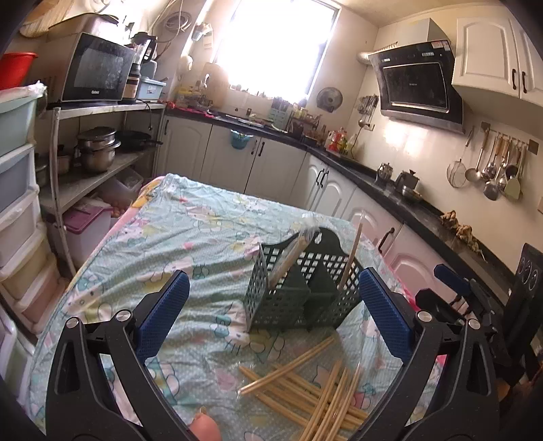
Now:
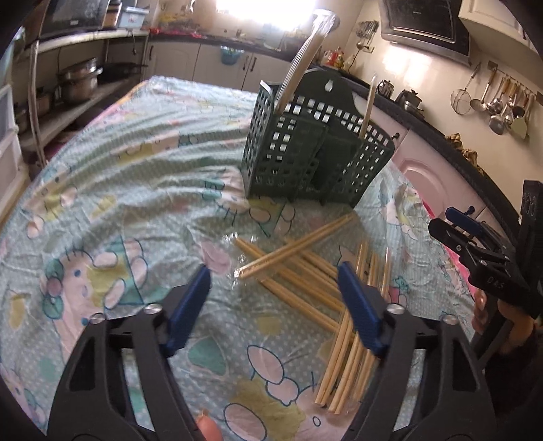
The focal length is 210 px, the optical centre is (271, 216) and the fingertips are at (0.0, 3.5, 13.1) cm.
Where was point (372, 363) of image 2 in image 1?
out of view
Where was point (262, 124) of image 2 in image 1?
[259, 291]
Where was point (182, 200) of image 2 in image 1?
[199, 335]
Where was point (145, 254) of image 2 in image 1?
[176, 373]
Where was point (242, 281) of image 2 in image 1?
[243, 396]
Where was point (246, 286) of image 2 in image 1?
[245, 398]
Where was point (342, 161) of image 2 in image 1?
[324, 305]
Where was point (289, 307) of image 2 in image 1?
[273, 411]
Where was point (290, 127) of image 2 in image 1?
[280, 294]
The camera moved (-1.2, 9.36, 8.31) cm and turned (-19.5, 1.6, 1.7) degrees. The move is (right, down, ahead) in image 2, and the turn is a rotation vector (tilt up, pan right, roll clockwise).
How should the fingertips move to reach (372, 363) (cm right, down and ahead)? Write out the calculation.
In image 1: out of view, so can't triangulate
Depth ≈ 13.0 cm
Right of the camera ≈ 8.6 cm
Down from the camera ≈ 12.5 cm
From the fingertips = (right, down, depth) − fingertips = (8.6, 12.5, 13.0) − (0.0, 3.5, 13.1) = (8.6, 9.0, -0.1) cm
Between the fingers? no
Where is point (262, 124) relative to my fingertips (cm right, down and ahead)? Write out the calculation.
In image 1: (259, 291)
Lens distortion: too large to triangulate
Depth ≈ 19.8 cm
Right of the camera ≈ -0.9 cm
Down from the camera ≈ -9.3 cm
From the fingertips = (right, down, depth) − fingertips = (-0.9, -9.3, 19.8) − (0.0, 3.5, 13.1) = (-0.9, -12.8, 6.7) cm
Between the fingers? no
